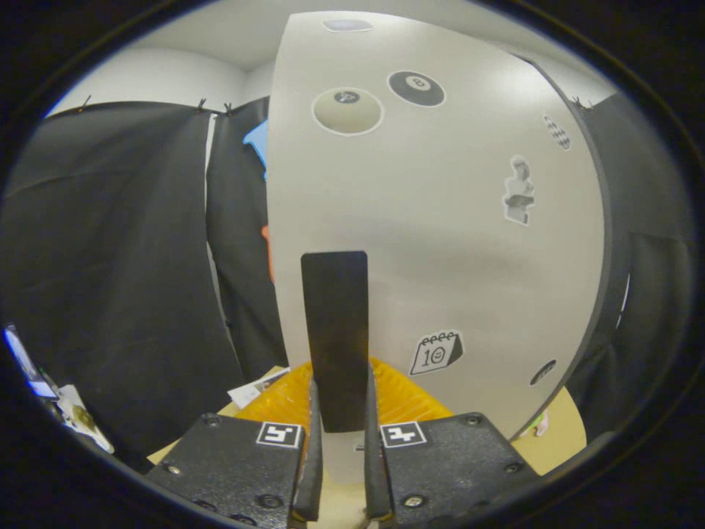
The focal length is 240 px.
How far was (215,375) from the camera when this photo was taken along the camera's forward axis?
903mm

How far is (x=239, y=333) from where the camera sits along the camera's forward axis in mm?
1003

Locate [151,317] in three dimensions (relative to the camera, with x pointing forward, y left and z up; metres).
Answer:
(0.700, 0.812, -0.238)

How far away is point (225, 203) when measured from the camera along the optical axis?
3.140 ft

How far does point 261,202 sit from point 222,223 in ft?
0.764

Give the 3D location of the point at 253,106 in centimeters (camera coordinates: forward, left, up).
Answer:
(91.5, 49.9, 96.4)

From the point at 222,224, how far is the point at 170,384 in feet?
2.876

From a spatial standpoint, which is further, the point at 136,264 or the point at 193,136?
the point at 193,136

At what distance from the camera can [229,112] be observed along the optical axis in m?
0.955

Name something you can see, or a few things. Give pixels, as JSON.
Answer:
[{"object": "dark handle", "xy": [334, 331]}, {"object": "stickered cabinet door", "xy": [452, 220]}]

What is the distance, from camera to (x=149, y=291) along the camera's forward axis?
0.710 m

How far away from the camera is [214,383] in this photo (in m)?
0.888

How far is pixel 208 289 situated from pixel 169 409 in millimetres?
712

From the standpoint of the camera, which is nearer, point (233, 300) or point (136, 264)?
point (136, 264)

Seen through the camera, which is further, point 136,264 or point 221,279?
point 221,279

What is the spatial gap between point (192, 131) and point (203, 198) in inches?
18.02

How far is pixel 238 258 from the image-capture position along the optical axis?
0.956 metres

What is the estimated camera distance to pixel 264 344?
0.970 meters
